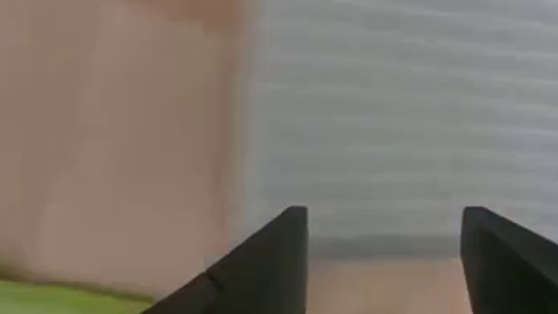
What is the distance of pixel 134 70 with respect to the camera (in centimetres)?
13.8

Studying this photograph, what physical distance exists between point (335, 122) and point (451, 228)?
0.051m

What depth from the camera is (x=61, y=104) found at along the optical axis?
5.42 inches

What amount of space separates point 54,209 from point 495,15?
132 millimetres

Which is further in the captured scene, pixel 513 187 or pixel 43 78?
pixel 513 187

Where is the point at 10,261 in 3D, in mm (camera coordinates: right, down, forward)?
(-70, 27, 147)

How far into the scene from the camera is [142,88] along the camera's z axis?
5.47 inches

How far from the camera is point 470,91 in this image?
150 mm

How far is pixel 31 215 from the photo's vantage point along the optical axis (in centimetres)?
14.4

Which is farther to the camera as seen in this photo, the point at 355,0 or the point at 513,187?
the point at 513,187

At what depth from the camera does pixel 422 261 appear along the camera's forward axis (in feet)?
0.533

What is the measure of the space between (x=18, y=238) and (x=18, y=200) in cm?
1.0

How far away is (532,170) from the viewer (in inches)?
6.26

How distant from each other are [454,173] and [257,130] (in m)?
0.061

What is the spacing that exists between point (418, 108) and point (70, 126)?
0.094m

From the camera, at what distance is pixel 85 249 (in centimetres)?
14.8

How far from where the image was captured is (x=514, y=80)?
150 millimetres

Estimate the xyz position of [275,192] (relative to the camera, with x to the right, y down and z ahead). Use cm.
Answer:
(0.0, 1.0, 15.1)

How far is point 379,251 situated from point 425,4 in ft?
0.243

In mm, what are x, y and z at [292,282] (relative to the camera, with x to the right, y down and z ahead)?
(2, 20, 87)
